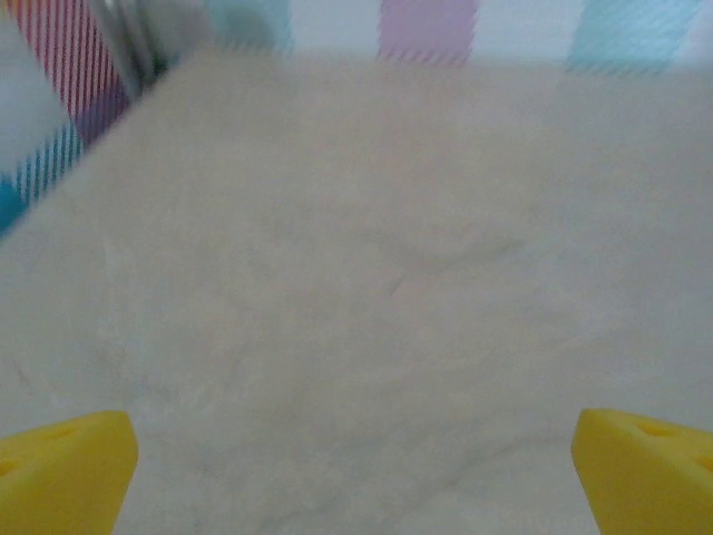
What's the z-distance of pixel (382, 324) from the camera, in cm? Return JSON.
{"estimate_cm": 22.8}

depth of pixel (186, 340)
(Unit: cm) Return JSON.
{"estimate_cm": 22.7}

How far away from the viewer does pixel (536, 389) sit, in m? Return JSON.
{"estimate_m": 0.201}

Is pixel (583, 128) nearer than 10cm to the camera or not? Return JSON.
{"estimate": false}

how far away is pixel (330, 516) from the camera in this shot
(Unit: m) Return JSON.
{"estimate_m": 0.171}

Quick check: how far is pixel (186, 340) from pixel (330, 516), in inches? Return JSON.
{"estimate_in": 4.4}

